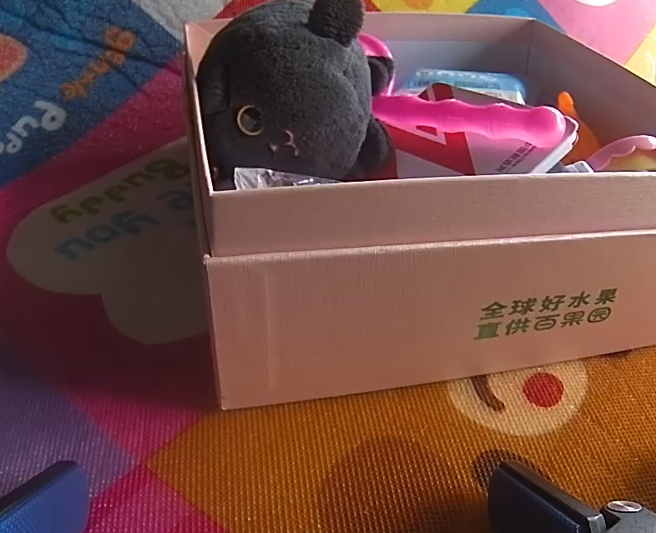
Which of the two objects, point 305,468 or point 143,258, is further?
point 143,258

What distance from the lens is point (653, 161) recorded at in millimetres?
214

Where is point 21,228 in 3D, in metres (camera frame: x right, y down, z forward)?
(-0.137, -0.019, 0.258)

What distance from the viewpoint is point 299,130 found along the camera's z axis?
0.207 meters

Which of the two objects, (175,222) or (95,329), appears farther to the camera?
(175,222)

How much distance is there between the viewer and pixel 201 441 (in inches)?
6.49

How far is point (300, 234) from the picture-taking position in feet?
0.487

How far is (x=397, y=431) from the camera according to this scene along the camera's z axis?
0.170 metres

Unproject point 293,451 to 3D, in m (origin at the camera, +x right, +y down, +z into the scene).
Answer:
(-0.009, 0.050, 0.163)

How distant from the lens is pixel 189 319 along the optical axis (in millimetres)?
210

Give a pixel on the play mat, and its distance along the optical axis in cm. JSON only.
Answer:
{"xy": [269, 520], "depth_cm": 14.4}

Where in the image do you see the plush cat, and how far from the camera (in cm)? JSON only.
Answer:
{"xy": [294, 103], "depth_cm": 20.4}

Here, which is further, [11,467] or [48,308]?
[48,308]

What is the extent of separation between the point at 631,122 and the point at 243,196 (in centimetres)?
19.7

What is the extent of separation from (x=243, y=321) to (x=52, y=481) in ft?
0.205

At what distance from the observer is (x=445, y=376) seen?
0.606 ft

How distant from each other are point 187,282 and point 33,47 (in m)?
0.215

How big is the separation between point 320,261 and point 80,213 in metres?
0.163

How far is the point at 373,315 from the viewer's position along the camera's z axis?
0.165 m
